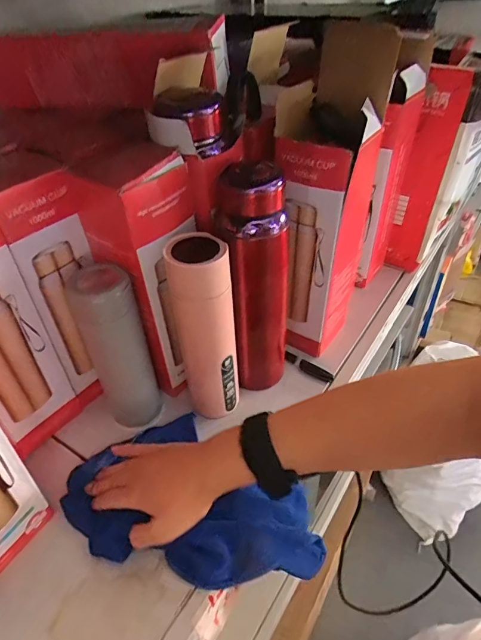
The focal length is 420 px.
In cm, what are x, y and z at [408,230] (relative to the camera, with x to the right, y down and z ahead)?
(28.9, -15.4, 72.0)

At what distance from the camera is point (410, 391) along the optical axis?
1.071 ft

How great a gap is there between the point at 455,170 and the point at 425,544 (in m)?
1.14

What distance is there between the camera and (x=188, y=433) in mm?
520

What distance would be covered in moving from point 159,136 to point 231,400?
31.4 cm

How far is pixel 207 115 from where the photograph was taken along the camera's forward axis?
1.347 ft

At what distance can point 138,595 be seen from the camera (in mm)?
398

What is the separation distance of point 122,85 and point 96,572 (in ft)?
1.75

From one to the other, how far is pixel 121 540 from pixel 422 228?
64.5cm

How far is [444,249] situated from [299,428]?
832 mm

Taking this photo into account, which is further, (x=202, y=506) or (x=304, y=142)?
(x=304, y=142)

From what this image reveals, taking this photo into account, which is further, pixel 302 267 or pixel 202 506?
pixel 302 267

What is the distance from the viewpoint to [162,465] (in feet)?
1.35

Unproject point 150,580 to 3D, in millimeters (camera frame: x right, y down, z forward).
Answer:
(-87, 252, 404)

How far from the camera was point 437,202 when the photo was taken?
63.3cm

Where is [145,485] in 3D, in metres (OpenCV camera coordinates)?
(-0.093, 0.162, 0.410)

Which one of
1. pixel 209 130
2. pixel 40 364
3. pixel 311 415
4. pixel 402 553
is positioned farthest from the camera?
pixel 402 553

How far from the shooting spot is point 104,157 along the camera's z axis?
0.47 metres

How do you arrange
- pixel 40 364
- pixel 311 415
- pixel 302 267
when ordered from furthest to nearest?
pixel 302 267, pixel 40 364, pixel 311 415

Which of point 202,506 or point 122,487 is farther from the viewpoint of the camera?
point 122,487

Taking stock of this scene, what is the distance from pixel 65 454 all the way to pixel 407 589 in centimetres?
119.4

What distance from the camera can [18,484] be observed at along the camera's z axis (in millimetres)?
396

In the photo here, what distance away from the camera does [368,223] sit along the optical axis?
65.1cm
